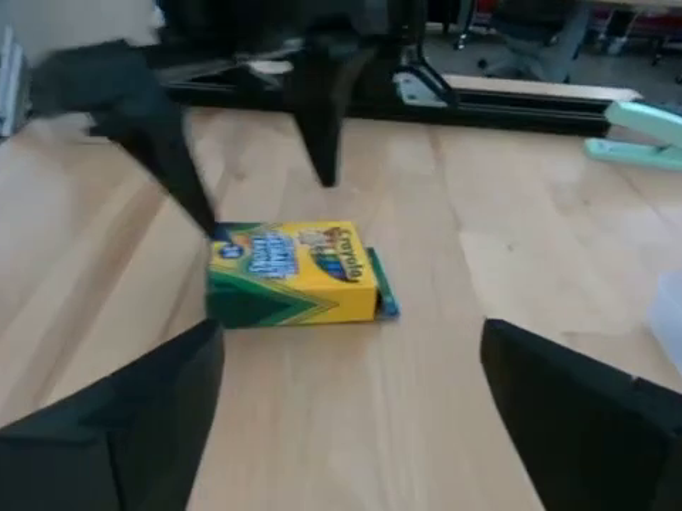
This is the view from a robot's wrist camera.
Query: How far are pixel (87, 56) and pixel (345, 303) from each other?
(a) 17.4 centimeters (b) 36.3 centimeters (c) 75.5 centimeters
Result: a
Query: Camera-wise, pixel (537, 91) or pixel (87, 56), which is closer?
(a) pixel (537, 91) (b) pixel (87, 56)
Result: b
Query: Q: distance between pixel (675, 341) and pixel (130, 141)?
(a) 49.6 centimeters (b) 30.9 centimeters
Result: b
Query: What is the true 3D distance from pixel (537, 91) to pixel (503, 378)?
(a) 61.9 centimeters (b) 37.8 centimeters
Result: a
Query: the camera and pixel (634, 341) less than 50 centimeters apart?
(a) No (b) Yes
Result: b
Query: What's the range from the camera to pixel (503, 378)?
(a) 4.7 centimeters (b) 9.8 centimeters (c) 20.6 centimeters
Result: b
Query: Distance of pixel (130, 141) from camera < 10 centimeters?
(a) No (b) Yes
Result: a
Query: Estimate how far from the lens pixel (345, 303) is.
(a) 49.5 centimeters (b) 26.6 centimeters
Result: b
